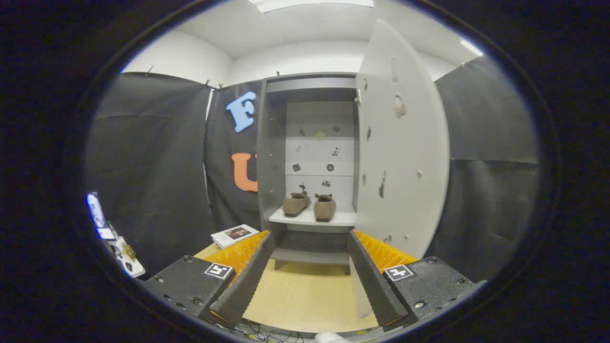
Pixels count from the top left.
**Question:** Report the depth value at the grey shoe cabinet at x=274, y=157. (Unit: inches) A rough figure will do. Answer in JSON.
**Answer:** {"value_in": 26}

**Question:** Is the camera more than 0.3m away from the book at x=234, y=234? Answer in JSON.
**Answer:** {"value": true}

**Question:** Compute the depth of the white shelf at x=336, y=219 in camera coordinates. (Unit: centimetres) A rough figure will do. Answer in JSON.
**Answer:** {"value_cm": 60}

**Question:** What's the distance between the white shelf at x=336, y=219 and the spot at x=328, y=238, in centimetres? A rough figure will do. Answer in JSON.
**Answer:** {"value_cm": 24}

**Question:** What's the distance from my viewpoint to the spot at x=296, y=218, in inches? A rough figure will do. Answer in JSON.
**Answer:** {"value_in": 24}

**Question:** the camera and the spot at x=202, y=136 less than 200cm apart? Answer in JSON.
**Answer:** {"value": true}

